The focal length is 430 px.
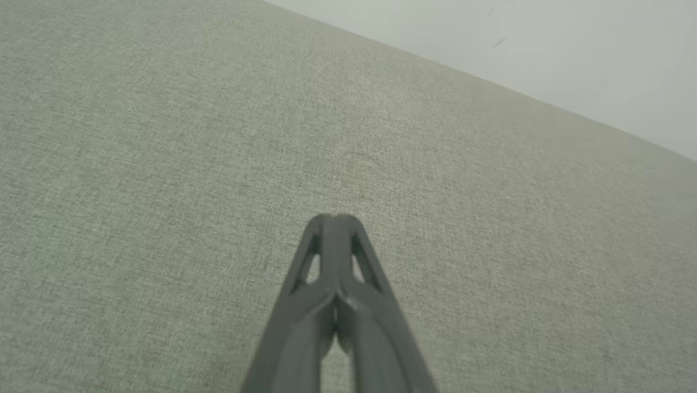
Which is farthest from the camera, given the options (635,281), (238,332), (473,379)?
(635,281)

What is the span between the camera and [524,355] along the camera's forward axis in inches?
7.92

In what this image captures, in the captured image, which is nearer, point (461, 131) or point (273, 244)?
point (273, 244)

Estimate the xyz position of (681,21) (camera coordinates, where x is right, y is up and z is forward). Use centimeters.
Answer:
(46.6, 24.5, 62.5)

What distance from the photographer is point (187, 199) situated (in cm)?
19.8

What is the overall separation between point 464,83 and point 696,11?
448 millimetres

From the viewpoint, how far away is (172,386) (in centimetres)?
14.6

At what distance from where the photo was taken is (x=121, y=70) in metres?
0.249

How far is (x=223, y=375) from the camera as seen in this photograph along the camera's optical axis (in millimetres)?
153

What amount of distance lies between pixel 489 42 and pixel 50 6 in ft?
1.827

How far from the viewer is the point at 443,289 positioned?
211 millimetres

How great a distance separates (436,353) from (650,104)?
708mm

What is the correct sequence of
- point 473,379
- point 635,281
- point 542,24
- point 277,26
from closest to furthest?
point 473,379 → point 635,281 → point 277,26 → point 542,24

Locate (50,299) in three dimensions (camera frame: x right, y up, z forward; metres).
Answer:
(-0.110, -0.038, 0.149)

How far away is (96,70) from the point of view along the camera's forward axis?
24.3cm

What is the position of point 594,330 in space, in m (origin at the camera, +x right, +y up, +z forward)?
(0.128, -0.070, 0.226)

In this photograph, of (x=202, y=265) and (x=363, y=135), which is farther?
(x=363, y=135)

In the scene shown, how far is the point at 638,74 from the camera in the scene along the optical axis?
0.673 meters

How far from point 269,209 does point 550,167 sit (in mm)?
228

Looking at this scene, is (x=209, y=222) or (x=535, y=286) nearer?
(x=209, y=222)

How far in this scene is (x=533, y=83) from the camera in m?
0.684

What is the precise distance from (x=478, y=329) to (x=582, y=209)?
0.151m

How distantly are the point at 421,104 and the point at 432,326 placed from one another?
19.5cm
